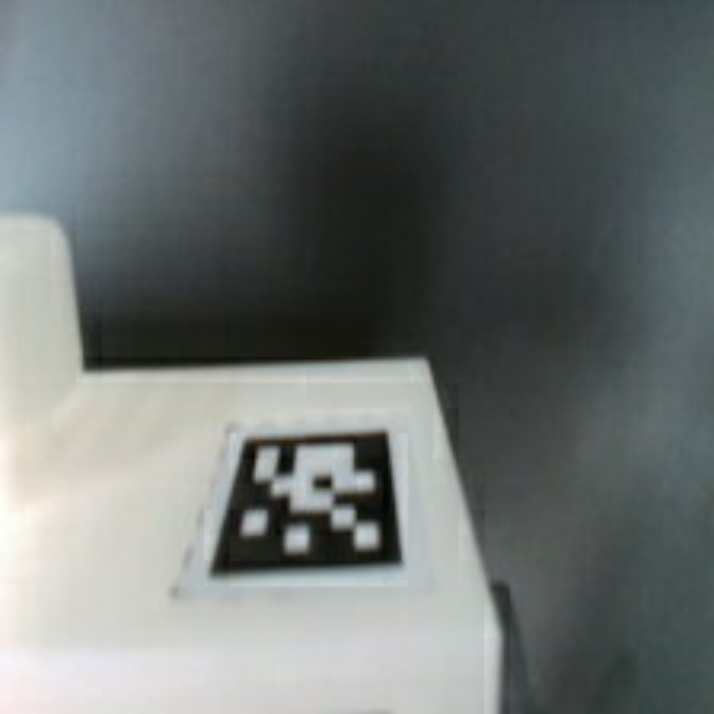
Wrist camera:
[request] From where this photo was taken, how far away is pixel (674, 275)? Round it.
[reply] approx. 0.10 m
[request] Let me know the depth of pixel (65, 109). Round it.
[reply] approx. 0.10 m
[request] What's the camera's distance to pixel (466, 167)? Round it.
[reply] approx. 0.10 m
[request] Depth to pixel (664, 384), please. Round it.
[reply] approx. 0.11 m
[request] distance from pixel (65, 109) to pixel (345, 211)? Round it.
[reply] approx. 0.06 m
